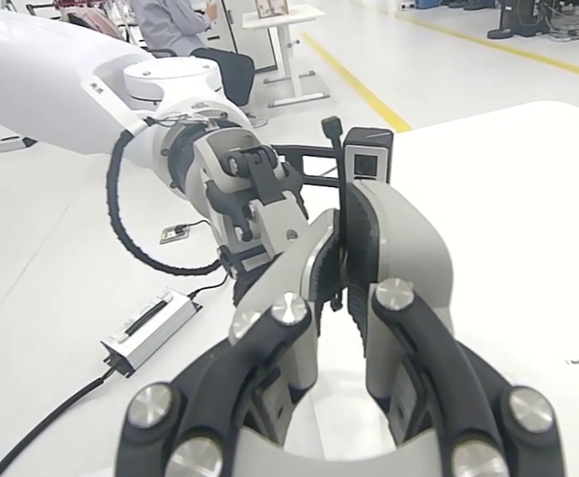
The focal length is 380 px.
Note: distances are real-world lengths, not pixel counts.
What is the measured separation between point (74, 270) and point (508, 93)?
270.2 centimetres

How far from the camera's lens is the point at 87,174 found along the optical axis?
2588 millimetres

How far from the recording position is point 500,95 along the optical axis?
7.604 ft

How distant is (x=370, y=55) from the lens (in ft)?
11.825

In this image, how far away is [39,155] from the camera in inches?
119.87

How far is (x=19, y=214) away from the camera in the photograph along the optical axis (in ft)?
7.602

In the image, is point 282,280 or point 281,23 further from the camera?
point 281,23

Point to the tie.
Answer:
(342, 181)

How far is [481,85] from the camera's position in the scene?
2527 millimetres

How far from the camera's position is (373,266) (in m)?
0.098

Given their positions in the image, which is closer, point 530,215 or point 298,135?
point 530,215

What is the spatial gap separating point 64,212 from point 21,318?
0.801 m

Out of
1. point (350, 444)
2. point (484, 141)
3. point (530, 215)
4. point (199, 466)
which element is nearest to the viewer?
point (199, 466)

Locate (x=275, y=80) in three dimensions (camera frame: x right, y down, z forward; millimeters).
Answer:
(-110, -1486, 3450)

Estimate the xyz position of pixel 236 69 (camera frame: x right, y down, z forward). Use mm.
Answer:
(-323, -1112, 2426)

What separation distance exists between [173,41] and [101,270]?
4.582ft

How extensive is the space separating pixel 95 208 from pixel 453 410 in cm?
236.7

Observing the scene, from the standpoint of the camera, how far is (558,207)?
419 millimetres
